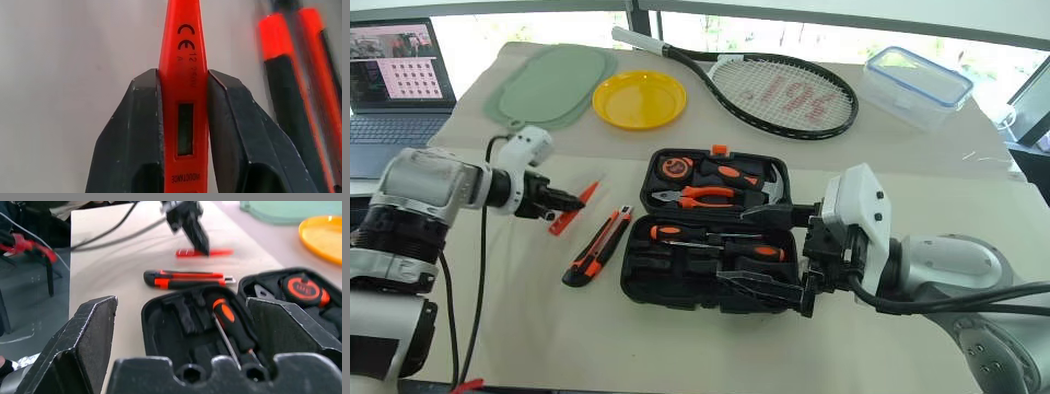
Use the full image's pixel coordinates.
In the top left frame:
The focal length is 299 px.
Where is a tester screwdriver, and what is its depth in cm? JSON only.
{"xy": [183, 78], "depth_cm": 9.0}
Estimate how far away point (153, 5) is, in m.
0.127
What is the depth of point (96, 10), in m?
0.122
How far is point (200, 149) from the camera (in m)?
0.092
